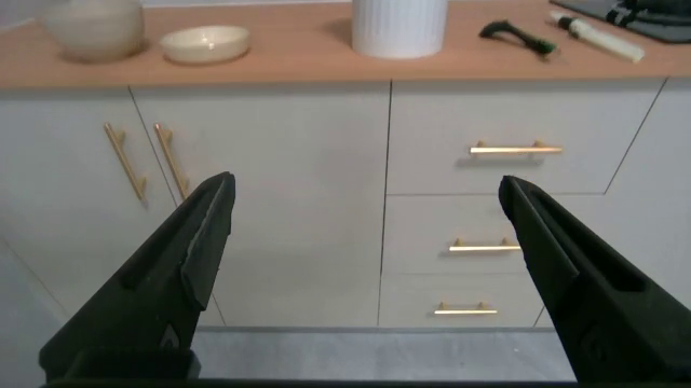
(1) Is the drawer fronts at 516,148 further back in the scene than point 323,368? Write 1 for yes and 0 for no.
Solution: 0
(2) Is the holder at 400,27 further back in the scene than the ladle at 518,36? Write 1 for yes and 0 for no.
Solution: 0
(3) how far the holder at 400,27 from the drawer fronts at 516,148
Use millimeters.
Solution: approximately 263 mm
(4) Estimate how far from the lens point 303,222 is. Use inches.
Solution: approximately 26.2 in
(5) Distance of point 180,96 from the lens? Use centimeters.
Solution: approximately 51.3 cm
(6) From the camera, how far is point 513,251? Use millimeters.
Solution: approximately 709 mm
